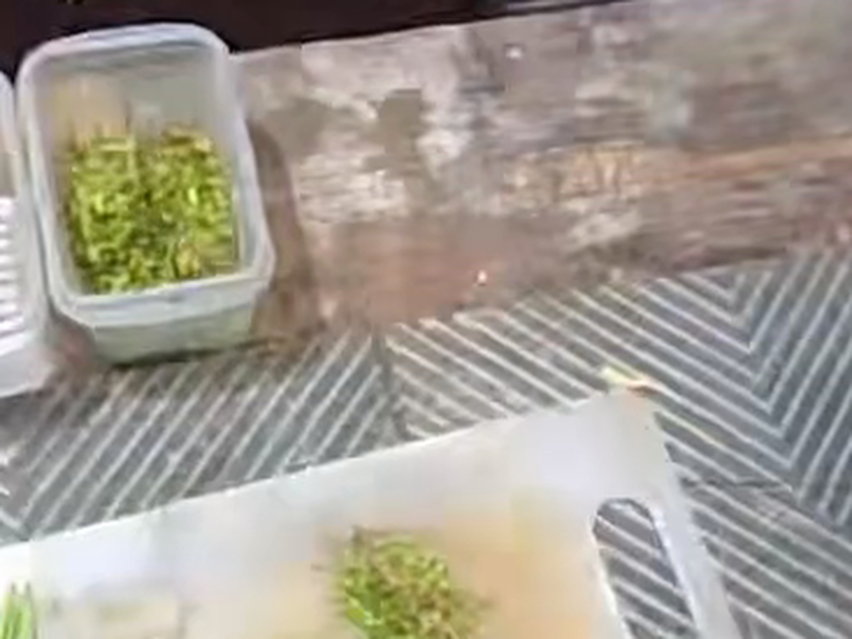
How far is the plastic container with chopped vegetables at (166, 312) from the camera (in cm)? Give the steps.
Edges: (117, 29), (175, 358)
True size ≈ 17.5 cm
Apparent size = √((175 - 117)² + (358 - 29)²) = 334 px
Focal length ≈ 1290 px
Depth = focal length · true size / apparent size = 1290 · 17.5 / 334 = 67.6 cm
